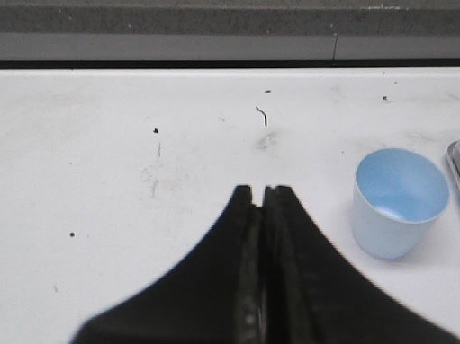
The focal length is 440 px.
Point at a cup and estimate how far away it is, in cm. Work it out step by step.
Pixel: (400, 190)
Opposite edges: (357, 241), (425, 158)
Size in the image = √((425 - 357)² + (241 - 158)²) = 107 px
Real size ≈ 9.5 cm
Distance = focal length × real size / size in the image = 440 × 9.5 / 107 = 39.1 cm
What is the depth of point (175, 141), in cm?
49.2
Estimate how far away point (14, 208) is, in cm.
42.9
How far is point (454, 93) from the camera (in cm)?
55.7
